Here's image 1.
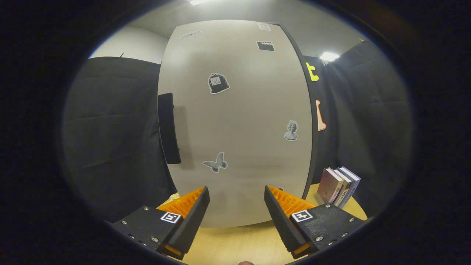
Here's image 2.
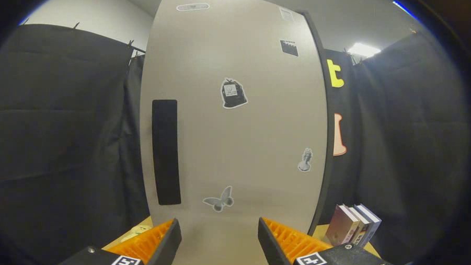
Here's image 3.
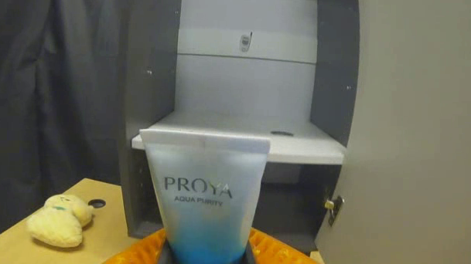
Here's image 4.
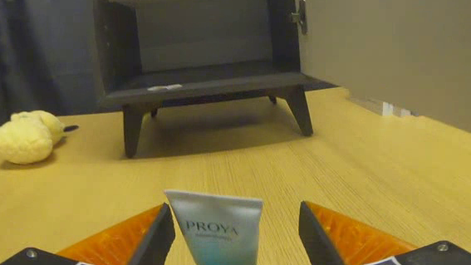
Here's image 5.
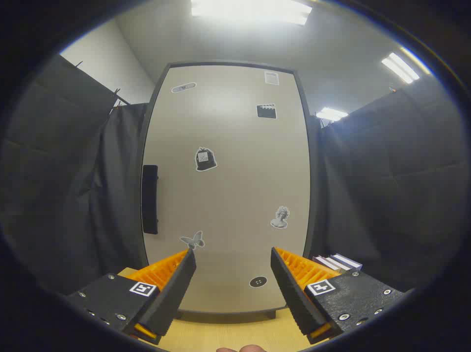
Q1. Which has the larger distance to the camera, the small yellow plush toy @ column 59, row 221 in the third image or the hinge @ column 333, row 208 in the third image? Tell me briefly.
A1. The small yellow plush toy lies farther out.

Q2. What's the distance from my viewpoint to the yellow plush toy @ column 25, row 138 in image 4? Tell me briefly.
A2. 0.388 m.

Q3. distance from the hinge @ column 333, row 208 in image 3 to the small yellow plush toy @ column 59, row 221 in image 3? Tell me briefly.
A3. About 0.530 m, straight-line.

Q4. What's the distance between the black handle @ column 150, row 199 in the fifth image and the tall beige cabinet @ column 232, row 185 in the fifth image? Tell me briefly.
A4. Best guess: 0.152 m.

